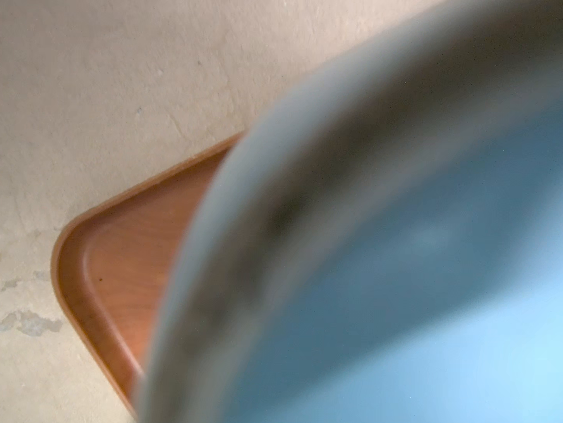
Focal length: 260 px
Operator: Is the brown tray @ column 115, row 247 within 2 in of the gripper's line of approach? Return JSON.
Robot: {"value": false}
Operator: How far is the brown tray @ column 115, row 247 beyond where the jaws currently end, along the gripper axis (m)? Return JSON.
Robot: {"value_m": 0.047}
